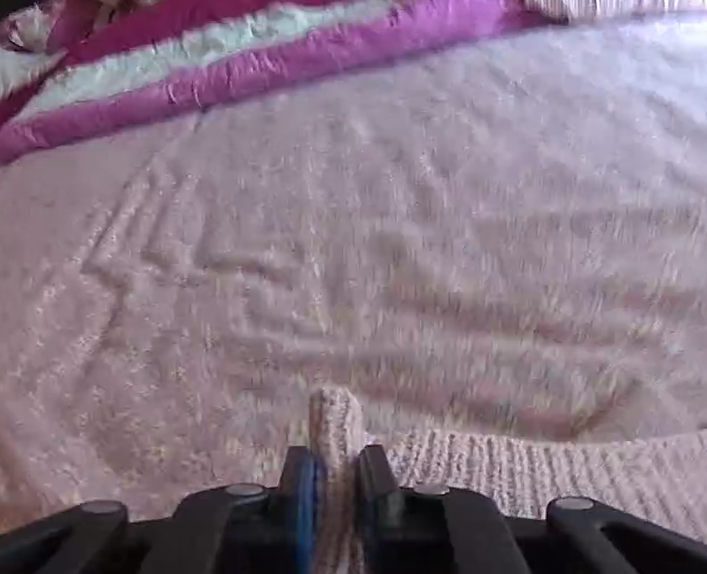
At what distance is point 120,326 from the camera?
42.6cm

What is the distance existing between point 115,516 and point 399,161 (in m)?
0.517

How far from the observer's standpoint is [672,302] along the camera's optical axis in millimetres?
308

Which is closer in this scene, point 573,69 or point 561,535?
point 561,535

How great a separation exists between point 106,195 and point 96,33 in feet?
2.998

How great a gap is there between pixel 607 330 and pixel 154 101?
34.64 inches

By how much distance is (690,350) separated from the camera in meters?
0.274

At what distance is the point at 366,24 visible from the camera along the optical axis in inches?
37.48

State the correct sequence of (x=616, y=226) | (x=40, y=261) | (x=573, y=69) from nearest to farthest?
1. (x=616, y=226)
2. (x=40, y=261)
3. (x=573, y=69)

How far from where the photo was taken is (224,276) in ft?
1.496

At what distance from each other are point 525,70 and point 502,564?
803 mm

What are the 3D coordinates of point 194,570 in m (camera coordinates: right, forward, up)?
(-0.019, 0.073, -0.034)

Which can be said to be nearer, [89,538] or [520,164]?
[89,538]

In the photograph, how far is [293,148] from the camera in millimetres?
691

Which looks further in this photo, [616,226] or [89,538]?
[616,226]

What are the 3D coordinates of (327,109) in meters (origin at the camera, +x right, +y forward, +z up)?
(-0.032, 0.810, 0.224)

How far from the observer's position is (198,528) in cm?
8.4

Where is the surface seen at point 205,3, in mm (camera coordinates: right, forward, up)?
(-319, 1330, 623)

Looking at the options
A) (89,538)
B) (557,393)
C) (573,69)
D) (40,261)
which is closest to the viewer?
(89,538)

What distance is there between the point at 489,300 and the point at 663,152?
25.6cm

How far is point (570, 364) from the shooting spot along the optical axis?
28.7 centimetres

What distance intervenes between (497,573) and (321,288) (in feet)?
1.099

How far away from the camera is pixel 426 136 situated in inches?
24.57
